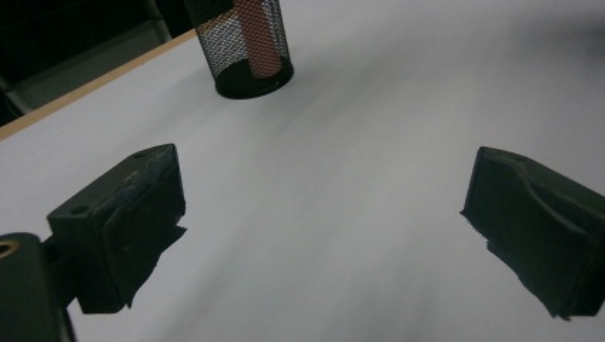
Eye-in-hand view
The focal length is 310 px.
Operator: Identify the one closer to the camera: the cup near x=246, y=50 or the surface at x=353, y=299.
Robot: the surface at x=353, y=299
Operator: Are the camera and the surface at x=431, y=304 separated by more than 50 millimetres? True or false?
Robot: true
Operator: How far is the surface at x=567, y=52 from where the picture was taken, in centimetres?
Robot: 26.9 centimetres
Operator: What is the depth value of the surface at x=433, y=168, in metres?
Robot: 0.194 metres
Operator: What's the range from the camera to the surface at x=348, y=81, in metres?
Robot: 0.293 metres
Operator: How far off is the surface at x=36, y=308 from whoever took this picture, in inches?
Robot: 1.9 inches
